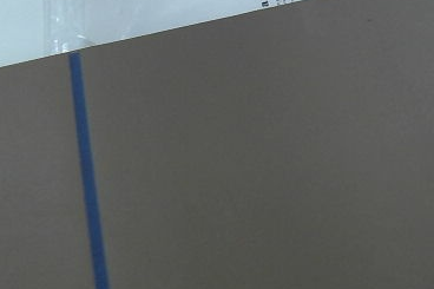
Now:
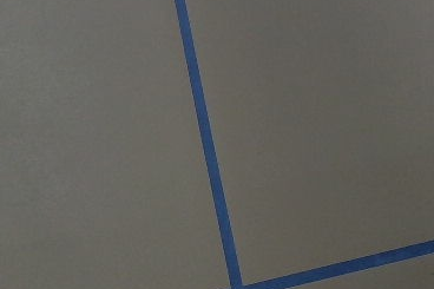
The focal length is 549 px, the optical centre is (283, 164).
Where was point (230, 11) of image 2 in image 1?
[146, 176]
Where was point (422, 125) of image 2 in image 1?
out of view
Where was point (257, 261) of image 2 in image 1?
out of view
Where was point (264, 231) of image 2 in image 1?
out of view
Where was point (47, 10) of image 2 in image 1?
out of view
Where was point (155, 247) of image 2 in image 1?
out of view
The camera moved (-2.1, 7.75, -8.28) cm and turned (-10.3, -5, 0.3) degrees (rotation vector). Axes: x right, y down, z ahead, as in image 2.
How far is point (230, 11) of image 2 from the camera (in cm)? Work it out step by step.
Same point in image 1: (146, 176)
Lens distortion: small
With the camera's turn undone = (146, 176) rotated by (10.3, 5, -0.3) degrees = (195, 78)
Parallax in y = 78 − 11 = 67 px
Pixels from centre = 78 − 164 = -86 px
Depth = (focal length × move down − pixels from centre × move ahead) ÷ parallax = (549 × 7.75 − (-86) × (-8.28)) ÷ 67 = (4254.75 − 712.08) ÷ 67 = 3542.67 ÷ 67 = 52.9 cm
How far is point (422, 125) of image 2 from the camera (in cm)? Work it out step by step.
Same point in image 1: out of view, so can't triangulate
Depth ≈ 47.4 cm
